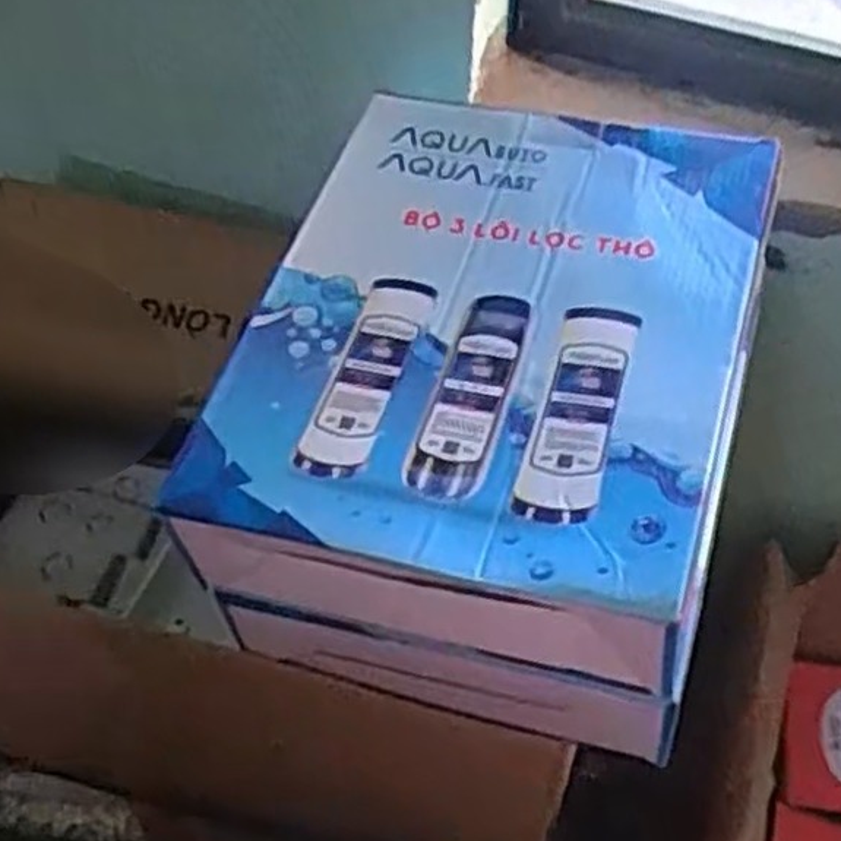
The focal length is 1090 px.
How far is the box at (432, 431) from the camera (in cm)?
54.3
